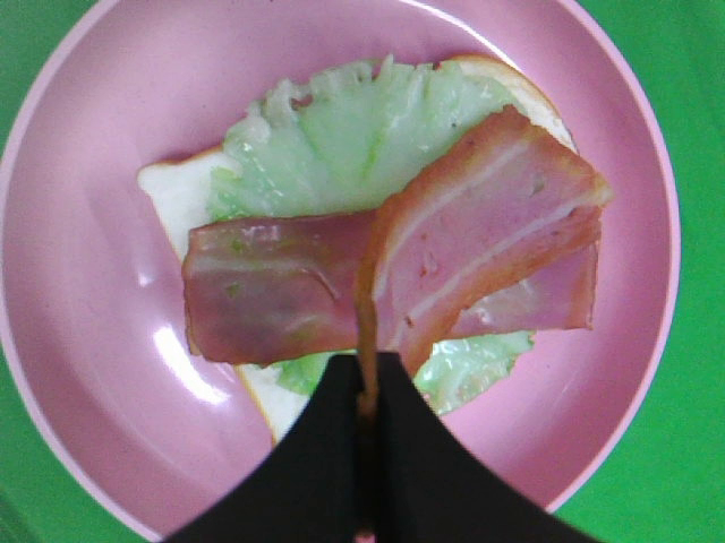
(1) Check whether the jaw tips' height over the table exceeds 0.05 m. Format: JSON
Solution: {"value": true}
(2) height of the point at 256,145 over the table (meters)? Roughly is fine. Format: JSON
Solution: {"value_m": 0.03}
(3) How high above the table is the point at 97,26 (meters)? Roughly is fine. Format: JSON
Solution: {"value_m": 0.03}
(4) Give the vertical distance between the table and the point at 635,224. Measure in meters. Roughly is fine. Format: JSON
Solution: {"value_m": 0.02}
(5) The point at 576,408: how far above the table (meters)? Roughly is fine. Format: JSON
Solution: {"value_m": 0.02}
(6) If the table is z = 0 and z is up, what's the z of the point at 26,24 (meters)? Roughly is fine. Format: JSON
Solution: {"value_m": 0.00}
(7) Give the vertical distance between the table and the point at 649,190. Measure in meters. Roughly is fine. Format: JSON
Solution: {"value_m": 0.03}
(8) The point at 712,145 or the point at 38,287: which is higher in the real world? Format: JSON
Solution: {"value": "point at 38,287"}
